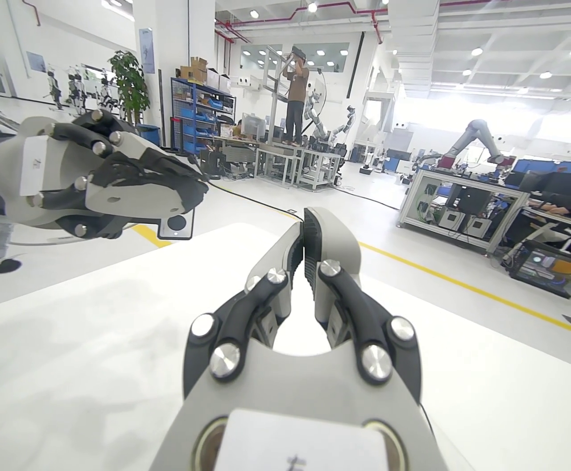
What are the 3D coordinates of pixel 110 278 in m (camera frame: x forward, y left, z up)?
(0.413, 0.398, -0.121)

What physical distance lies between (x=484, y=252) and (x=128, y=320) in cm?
368.2

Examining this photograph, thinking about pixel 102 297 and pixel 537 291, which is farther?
pixel 537 291

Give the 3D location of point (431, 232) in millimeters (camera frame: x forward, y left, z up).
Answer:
(3112, -2016, -194)

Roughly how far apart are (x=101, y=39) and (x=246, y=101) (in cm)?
342.0

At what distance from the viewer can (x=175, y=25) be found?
13.696ft

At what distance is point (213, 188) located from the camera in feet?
10.636

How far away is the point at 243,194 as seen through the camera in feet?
10.626

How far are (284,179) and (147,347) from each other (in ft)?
13.128

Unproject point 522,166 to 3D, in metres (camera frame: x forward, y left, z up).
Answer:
(2.862, -3.154, 0.777)

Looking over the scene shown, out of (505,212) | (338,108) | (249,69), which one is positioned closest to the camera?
(505,212)

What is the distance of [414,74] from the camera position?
560.9 cm

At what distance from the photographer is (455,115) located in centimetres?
570.3

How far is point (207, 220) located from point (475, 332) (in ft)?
7.611

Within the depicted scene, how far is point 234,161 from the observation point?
411.1 centimetres

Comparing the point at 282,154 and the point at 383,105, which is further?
the point at 383,105

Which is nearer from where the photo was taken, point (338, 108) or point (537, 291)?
point (537, 291)

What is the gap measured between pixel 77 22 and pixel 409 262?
314.98 inches

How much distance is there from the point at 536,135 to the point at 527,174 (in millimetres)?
3538

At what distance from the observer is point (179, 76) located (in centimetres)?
446.9

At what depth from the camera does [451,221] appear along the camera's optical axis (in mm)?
2806

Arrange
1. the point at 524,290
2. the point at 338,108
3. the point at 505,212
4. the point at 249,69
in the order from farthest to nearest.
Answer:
1. the point at 249,69
2. the point at 338,108
3. the point at 505,212
4. the point at 524,290

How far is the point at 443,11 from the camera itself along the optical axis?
4384 millimetres
